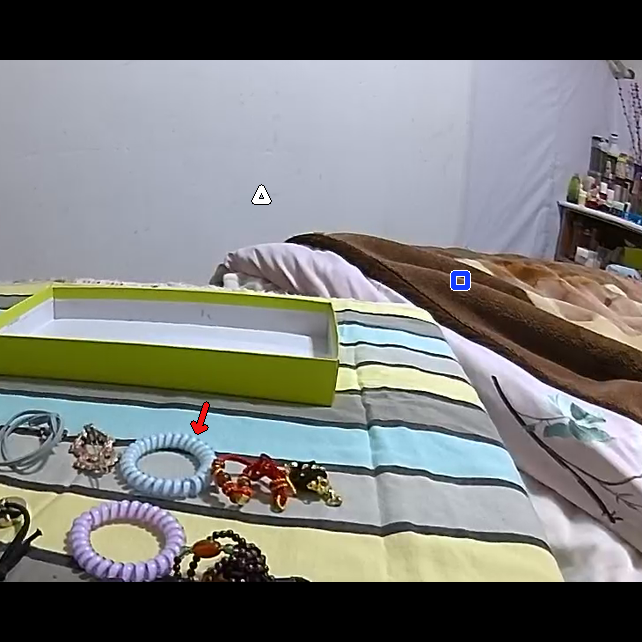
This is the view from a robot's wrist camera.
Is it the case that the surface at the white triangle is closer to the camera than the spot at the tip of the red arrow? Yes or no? No.
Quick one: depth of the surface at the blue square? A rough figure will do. 82 cm.
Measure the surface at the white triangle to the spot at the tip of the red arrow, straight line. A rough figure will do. 137 cm.
